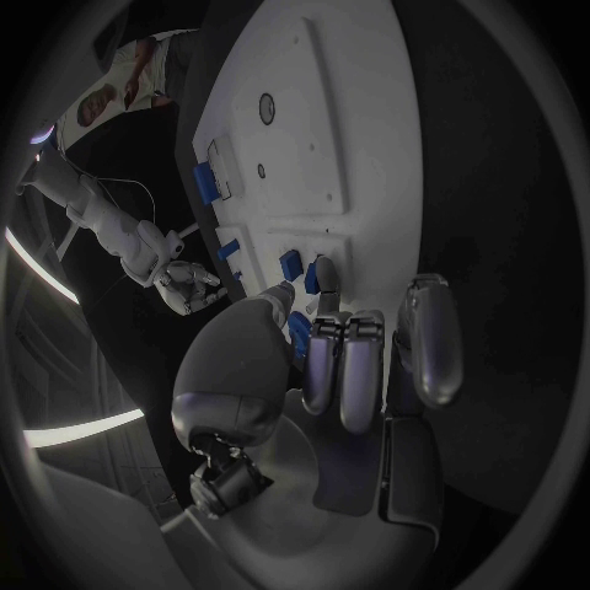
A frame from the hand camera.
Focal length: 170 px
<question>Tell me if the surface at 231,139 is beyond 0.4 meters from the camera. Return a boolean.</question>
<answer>false</answer>
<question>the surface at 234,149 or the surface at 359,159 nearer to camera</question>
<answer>the surface at 359,159</answer>
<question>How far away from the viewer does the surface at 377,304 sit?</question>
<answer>roughly 0.124 meters</answer>
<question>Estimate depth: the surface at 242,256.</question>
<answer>roughly 0.272 meters</answer>
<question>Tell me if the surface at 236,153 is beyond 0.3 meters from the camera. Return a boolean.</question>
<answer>false</answer>
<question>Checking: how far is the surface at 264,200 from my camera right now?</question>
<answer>roughly 0.161 meters</answer>
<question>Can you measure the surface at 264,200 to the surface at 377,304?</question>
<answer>roughly 0.134 meters</answer>
